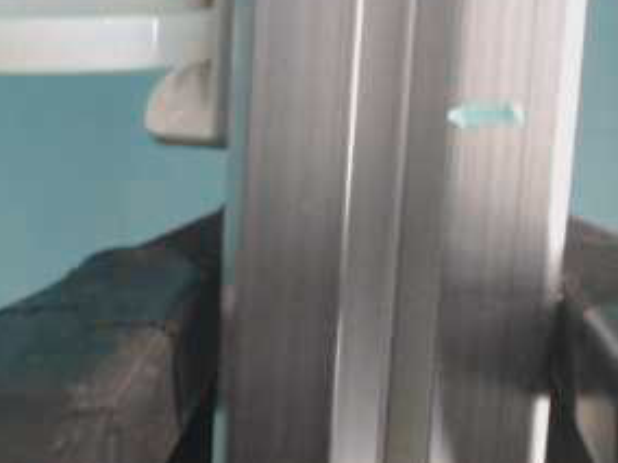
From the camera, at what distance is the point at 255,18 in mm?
111

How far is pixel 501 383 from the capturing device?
0.386 ft

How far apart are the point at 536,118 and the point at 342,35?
0.69 inches

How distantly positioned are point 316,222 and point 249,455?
0.021 m

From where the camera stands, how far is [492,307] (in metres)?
0.116

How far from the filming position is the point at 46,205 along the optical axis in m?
0.414

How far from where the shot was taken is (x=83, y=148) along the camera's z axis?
0.409m

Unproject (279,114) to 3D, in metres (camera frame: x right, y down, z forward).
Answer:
(-0.002, -0.010, 0.113)

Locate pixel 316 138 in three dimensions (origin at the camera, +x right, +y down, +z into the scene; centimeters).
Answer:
(0.1, -0.8, 11.3)

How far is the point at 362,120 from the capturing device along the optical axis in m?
0.113

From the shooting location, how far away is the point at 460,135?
0.372 feet

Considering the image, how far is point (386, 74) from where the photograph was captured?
112 millimetres

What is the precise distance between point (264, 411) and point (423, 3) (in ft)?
0.120

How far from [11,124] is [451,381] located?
31.0cm

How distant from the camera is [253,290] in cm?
11.6

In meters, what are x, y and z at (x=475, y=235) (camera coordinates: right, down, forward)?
(0.014, 0.000, 0.115)
